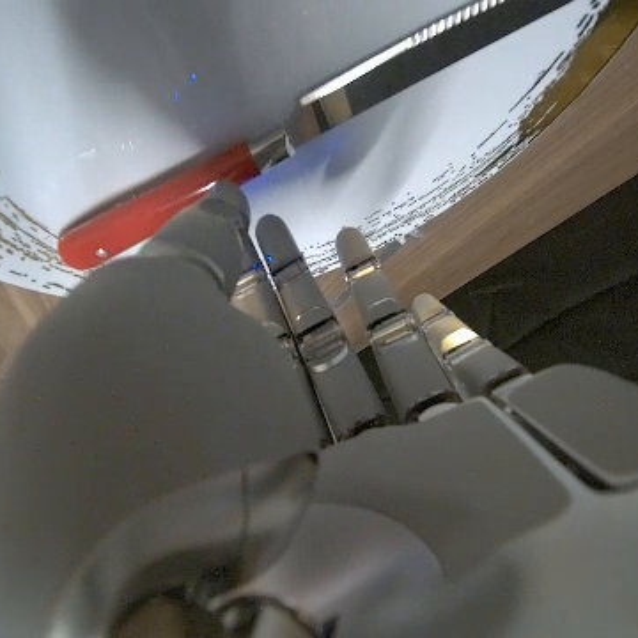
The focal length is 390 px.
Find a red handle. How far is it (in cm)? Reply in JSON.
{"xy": [130, 222], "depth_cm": 15.3}
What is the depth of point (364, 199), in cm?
22.2
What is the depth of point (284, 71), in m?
0.127
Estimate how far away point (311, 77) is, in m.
0.133
